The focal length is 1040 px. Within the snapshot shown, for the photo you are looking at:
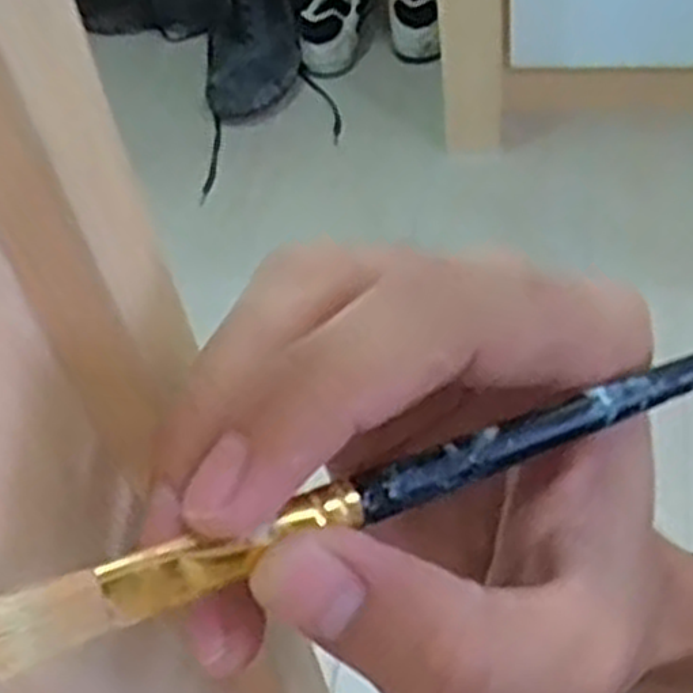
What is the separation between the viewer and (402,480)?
0.497 ft

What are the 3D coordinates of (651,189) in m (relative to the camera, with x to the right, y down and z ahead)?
(0.341, -0.173, 1.161)

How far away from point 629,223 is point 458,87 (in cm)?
25.7

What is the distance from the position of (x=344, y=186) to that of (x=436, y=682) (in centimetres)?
117.5

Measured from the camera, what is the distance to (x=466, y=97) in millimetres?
1242

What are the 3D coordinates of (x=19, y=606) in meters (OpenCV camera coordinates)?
(-0.041, 0.033, 0.132)

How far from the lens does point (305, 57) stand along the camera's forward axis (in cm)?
139.9

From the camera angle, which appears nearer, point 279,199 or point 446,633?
point 446,633

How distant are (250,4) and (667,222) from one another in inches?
23.27

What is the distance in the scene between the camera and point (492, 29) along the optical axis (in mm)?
1180

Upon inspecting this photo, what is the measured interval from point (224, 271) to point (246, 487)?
106.3cm

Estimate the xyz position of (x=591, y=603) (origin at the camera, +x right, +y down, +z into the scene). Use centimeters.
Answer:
(3.9, 4.1, 16.0)

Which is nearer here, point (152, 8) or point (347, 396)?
point (347, 396)

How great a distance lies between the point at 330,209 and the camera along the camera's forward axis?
4.118 ft

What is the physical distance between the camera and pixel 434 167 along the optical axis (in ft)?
4.249

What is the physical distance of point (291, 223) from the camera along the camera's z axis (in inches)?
48.79

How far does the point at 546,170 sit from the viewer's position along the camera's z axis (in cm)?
122.3

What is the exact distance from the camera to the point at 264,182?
1292 mm

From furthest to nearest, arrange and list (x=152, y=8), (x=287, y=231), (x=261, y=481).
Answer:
(x=152, y=8)
(x=287, y=231)
(x=261, y=481)

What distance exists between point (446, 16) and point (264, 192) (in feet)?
0.957

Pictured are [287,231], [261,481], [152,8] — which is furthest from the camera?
[152,8]

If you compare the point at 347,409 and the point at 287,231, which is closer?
the point at 347,409

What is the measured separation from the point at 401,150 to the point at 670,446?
0.551 meters
